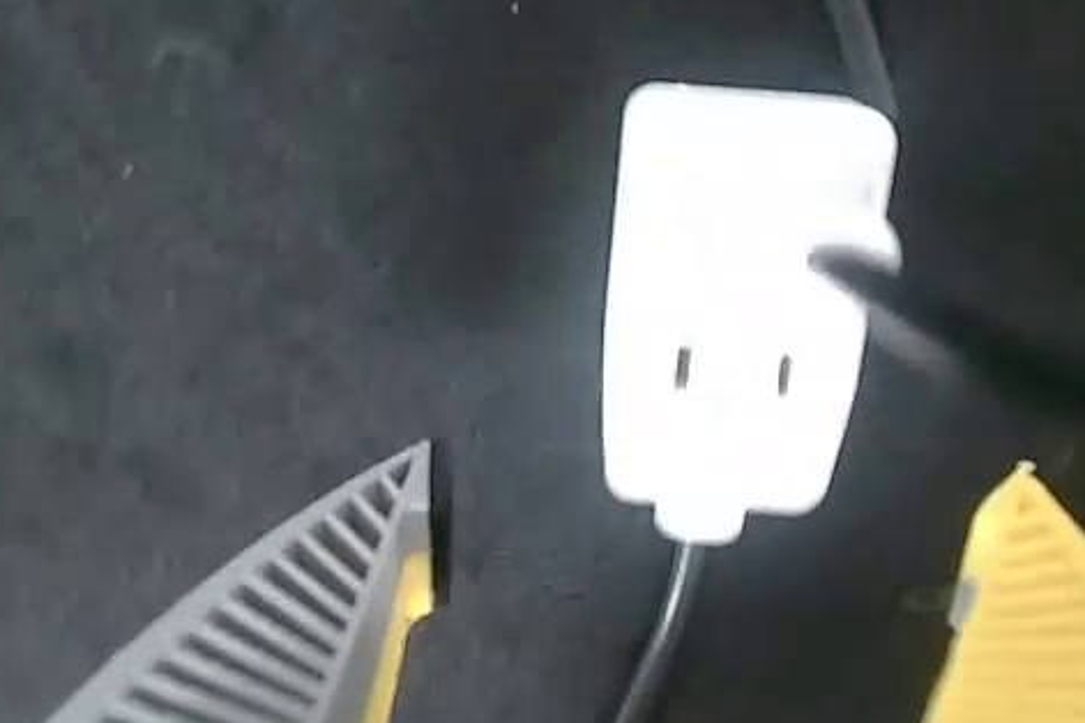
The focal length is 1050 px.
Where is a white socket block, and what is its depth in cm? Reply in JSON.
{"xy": [742, 316], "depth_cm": 12.2}
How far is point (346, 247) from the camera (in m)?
0.142
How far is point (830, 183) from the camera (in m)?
0.118
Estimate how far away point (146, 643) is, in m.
0.092
